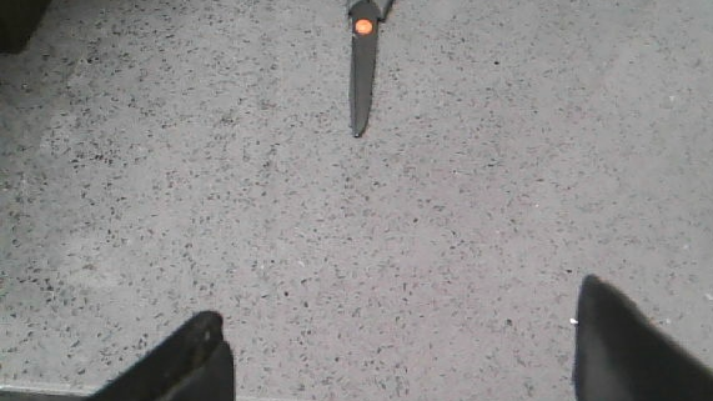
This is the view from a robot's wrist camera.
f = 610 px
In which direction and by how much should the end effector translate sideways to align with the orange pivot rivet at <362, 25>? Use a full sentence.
Compared with the fingertips, the orange pivot rivet at <362, 25> sits off to the side by 2.5 cm left.
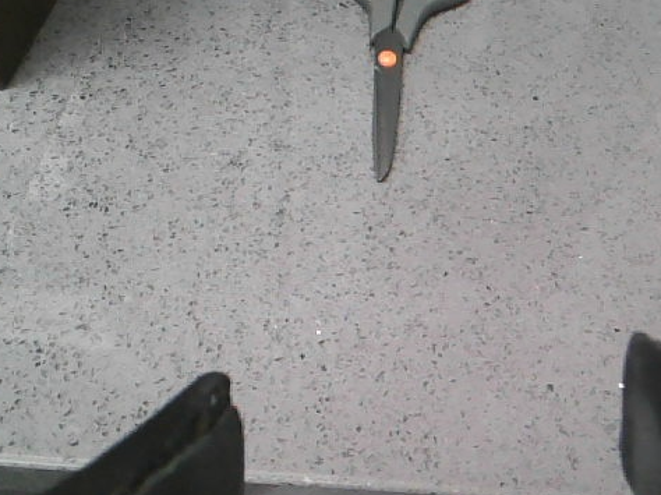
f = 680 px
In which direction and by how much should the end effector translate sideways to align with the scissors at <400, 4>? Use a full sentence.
Compared with the fingertips, the scissors at <400, 4> sits off to the side by 1.8 cm left.
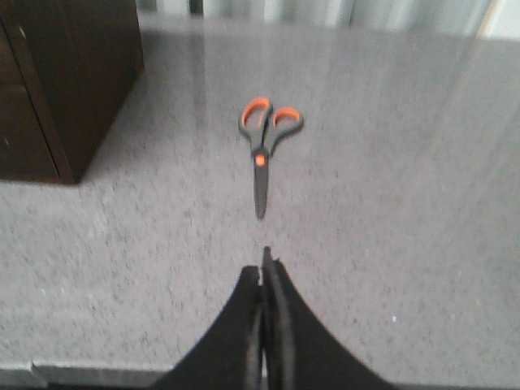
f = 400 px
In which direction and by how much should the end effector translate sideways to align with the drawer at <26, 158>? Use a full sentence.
Compared with the fingertips, the drawer at <26, 158> sits off to the side by 21.6 cm left.
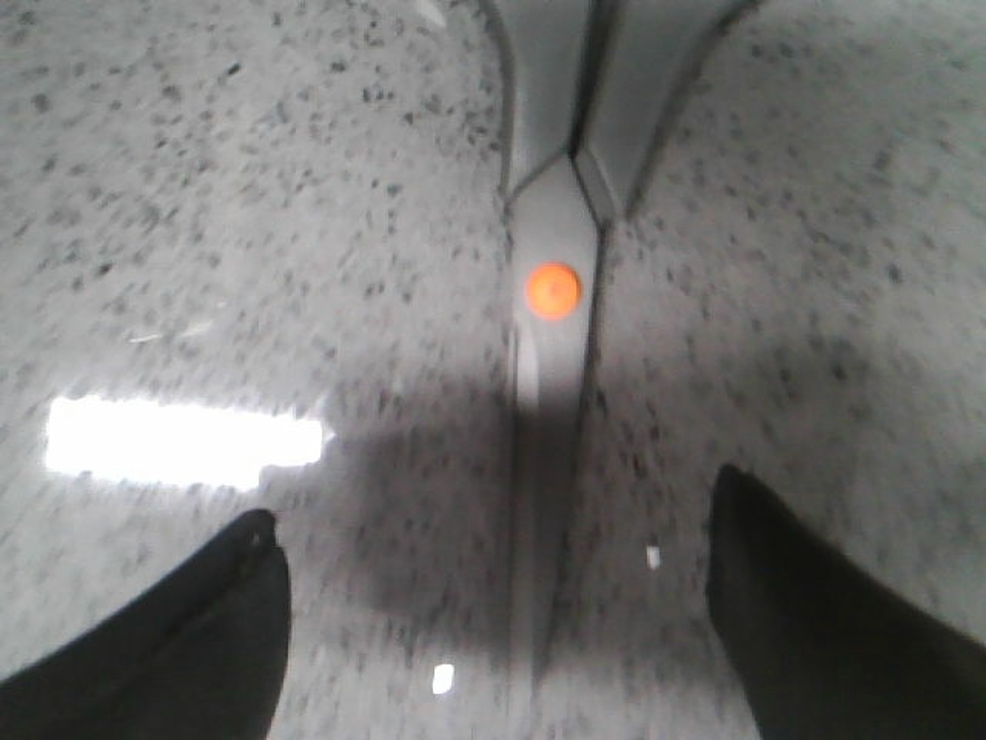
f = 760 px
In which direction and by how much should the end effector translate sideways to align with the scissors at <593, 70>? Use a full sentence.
Compared with the fingertips, the scissors at <593, 70> sits off to the side by 1.5 cm right.
